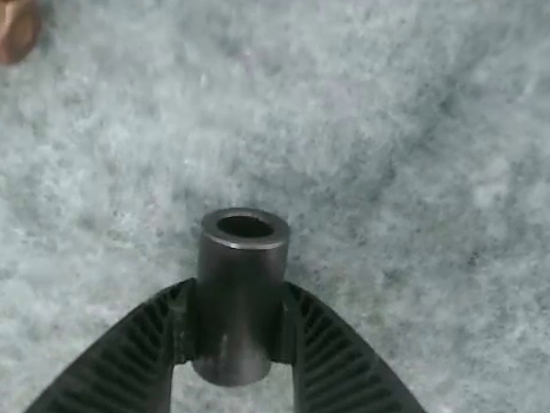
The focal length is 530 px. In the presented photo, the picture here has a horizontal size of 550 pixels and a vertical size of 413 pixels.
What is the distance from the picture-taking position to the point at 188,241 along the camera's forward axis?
0.126 m

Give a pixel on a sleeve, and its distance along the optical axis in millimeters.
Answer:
[242, 244], 104 millimeters

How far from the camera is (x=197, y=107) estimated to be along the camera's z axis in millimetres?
121

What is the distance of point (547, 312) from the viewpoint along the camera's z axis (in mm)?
135

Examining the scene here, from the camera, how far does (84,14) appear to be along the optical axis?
11.6 cm

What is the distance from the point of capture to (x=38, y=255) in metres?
0.124

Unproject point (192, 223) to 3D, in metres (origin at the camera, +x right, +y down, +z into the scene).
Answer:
(-0.019, 0.004, 0.125)

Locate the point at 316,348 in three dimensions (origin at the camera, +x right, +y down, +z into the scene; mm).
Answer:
(8, 28, 105)

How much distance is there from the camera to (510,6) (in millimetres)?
121

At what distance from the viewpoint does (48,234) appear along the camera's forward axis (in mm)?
123

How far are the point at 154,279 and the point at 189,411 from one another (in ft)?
0.116

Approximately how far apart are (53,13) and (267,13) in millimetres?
46

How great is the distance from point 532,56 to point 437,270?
0.054 metres

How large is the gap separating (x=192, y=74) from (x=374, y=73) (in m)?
0.041

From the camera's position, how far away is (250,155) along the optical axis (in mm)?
123
